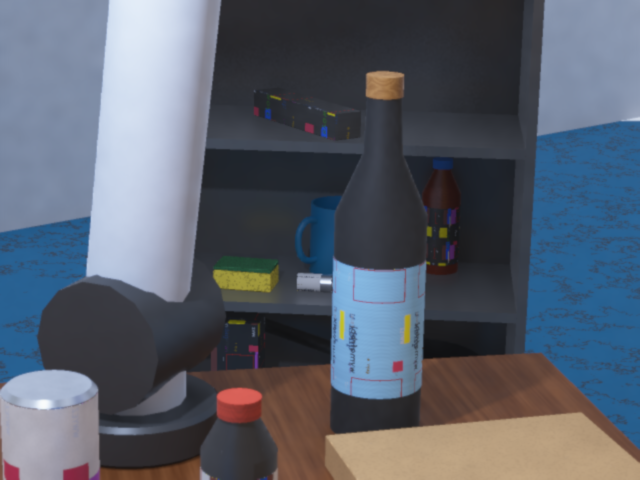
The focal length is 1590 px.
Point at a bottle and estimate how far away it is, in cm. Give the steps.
Position in the image: (239, 440)
Edges: (208, 434), (269, 434)
Size in pixels = 269 − 208 = 61 px
Real size ≈ 4.1 cm
Distance = focal length × real size ÷ size in pixels = 1590 × 4.1 ÷ 61 = 106.9 cm
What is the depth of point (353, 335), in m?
1.291
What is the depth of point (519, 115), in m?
2.353
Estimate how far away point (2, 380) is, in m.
3.279
